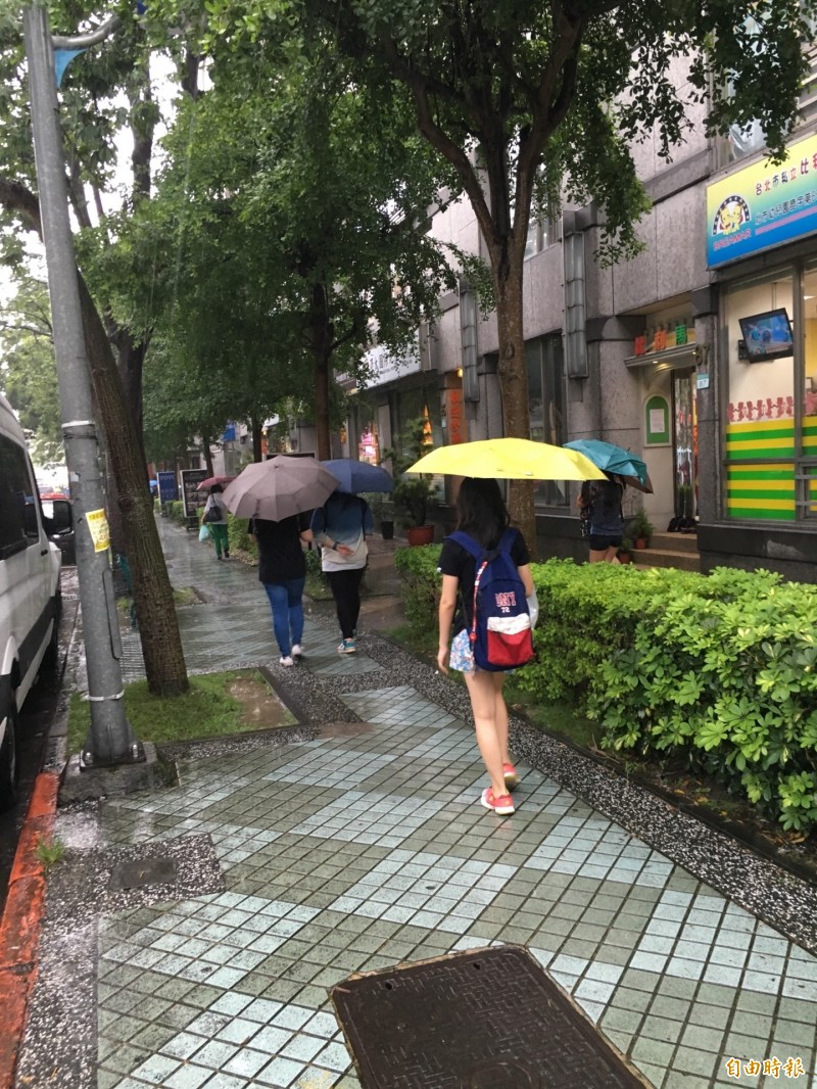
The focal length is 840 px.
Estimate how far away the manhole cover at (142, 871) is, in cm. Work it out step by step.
Edges: (109, 878), (177, 870)
True size ≈ 32.7 cm
Apparent size = √((177 − 109)² + (878 − 870)²) = 68 px
Depth = focal length × true size ÷ apparent size = 840 × 32.7 ÷ 68 = 403.9 cm
